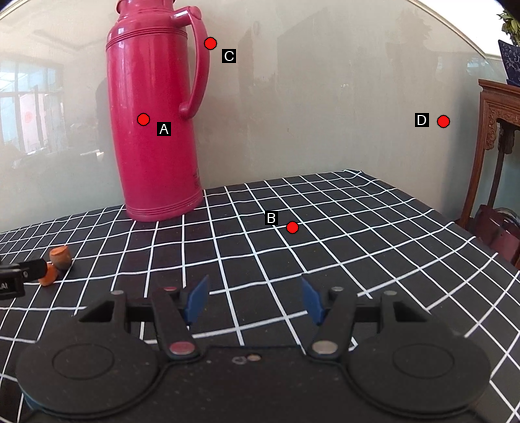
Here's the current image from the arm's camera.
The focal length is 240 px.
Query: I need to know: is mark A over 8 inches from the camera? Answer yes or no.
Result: Yes
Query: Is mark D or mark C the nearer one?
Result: Mark C
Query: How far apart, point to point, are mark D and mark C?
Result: 28.1 inches
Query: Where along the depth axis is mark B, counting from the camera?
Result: 11.8 inches
